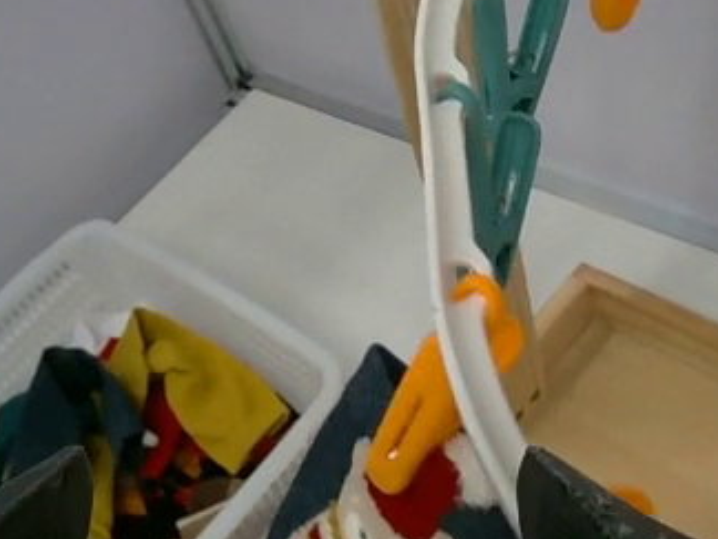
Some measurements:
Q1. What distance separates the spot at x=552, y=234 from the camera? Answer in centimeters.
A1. 77.8 cm

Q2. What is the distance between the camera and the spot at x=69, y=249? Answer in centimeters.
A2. 78.7 cm

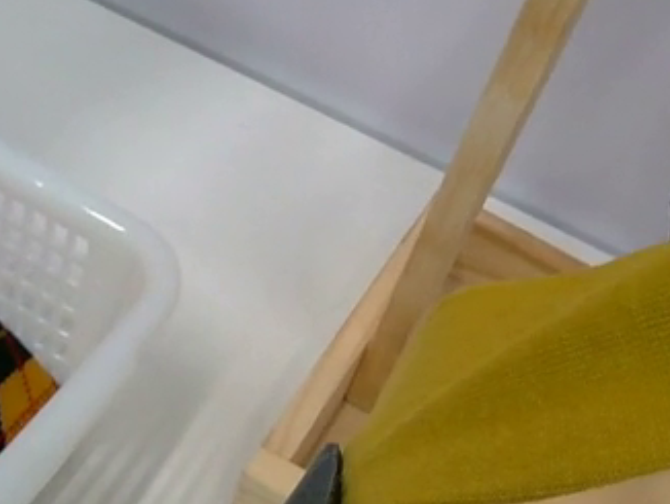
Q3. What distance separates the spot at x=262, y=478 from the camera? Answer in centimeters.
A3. 32.2 cm

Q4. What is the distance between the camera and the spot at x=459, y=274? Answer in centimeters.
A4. 50.0 cm

